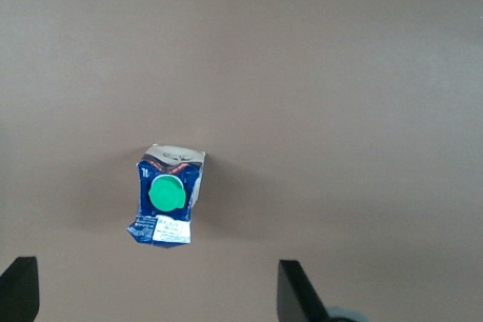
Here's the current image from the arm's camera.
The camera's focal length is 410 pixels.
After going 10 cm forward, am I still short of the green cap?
yes
